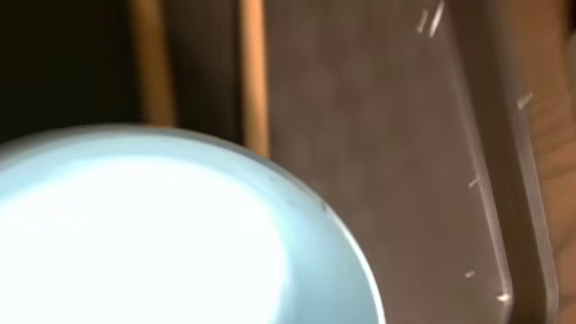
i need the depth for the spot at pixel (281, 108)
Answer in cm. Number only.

17.6

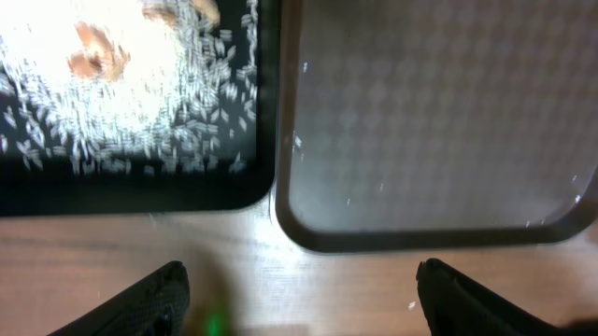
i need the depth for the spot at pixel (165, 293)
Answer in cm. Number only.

8.7

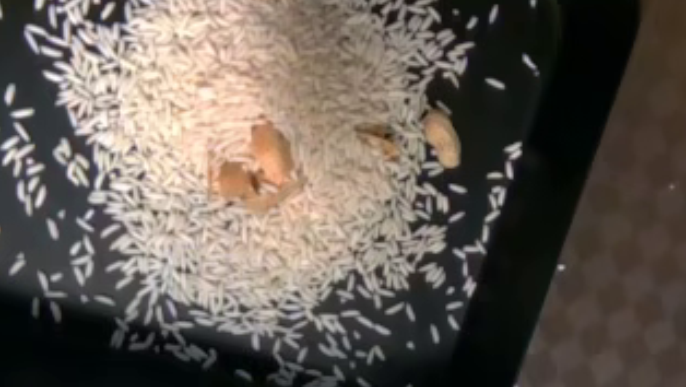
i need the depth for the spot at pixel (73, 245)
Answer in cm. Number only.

24.7

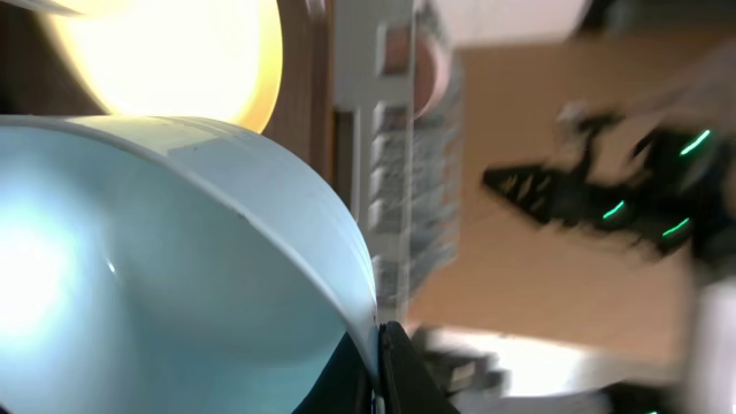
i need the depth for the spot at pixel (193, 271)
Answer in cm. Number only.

13.2

